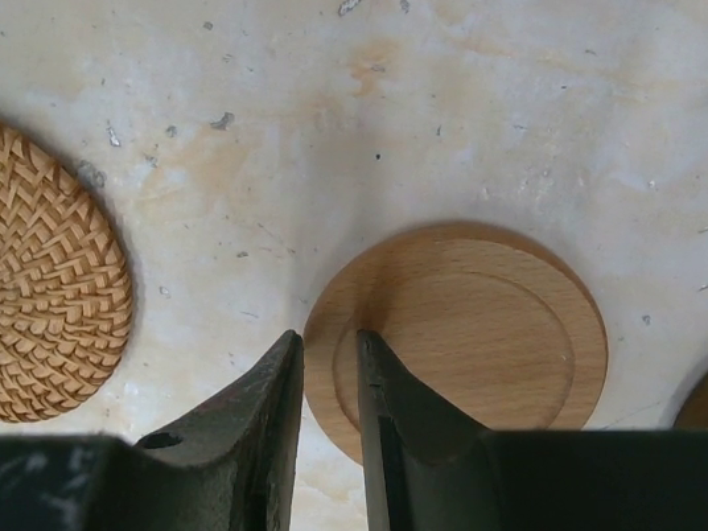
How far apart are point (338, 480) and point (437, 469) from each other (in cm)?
14.9

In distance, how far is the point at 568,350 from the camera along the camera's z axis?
149 millimetres

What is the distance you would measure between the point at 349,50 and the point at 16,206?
0.101m

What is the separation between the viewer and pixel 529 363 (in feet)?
0.498

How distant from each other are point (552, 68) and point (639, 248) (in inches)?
2.15

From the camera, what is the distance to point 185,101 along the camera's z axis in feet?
0.438

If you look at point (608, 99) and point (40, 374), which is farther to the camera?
point (40, 374)

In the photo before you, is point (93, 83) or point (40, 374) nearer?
point (93, 83)

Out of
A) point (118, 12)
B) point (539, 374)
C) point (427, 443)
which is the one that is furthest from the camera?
point (539, 374)

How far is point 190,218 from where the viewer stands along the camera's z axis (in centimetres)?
14.6

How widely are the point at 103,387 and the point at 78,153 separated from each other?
80 mm

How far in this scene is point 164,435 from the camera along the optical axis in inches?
3.01

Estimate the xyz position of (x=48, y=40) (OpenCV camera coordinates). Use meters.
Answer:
(-0.078, -0.058, 0.130)

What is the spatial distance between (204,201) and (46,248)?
0.159ft

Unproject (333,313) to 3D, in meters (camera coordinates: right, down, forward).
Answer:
(-0.006, 0.014, 0.150)

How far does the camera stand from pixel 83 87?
134 mm

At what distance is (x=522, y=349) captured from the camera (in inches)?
5.91

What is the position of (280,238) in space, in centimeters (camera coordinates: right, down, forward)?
(-2.1, -0.8, 14.7)

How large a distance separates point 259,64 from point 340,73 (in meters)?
0.020

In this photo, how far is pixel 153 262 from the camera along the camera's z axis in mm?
153

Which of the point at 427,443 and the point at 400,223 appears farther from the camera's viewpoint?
the point at 400,223

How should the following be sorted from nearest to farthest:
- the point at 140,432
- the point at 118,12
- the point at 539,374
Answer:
1. the point at 118,12
2. the point at 539,374
3. the point at 140,432

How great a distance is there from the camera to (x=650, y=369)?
0.155 meters
